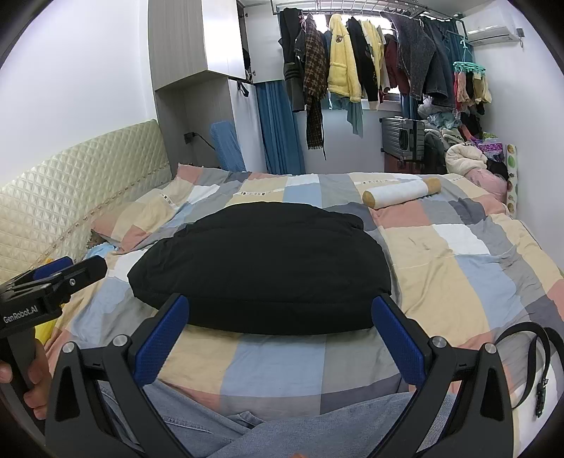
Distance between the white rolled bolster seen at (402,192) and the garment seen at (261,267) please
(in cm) 65.3 cm
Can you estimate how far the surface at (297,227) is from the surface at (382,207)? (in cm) 44.3 cm
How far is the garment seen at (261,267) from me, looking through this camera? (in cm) 35.2 cm
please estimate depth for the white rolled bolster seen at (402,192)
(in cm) 72.1 cm
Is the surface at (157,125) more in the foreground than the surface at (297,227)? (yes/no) no
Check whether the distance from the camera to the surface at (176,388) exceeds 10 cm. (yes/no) yes
